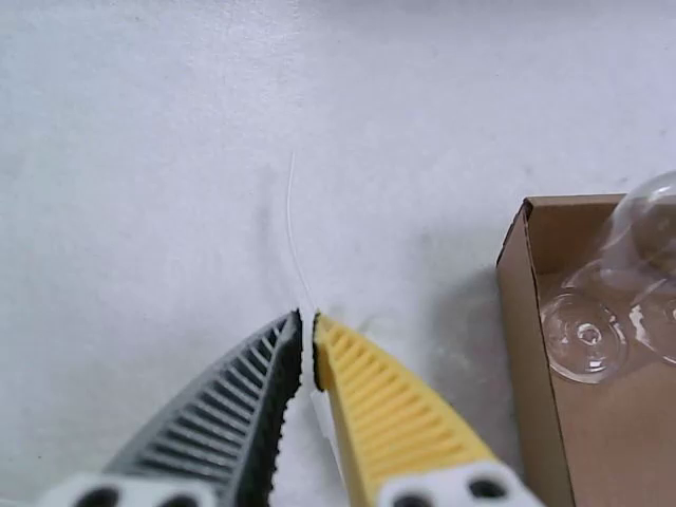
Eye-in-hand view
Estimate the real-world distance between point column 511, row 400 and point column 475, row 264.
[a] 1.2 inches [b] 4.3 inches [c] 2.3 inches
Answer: c
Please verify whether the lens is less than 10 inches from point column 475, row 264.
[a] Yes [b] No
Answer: a
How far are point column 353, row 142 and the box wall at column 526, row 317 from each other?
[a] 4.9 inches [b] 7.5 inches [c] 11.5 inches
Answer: a
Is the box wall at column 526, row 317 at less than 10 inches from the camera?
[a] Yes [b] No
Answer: a
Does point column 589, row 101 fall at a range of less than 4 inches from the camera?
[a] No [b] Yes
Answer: a
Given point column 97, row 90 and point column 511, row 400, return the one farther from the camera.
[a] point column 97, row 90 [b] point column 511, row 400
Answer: a
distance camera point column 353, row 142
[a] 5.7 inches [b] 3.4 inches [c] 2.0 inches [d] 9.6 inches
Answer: d
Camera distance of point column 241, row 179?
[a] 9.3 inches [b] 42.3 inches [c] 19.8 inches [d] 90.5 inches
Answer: a
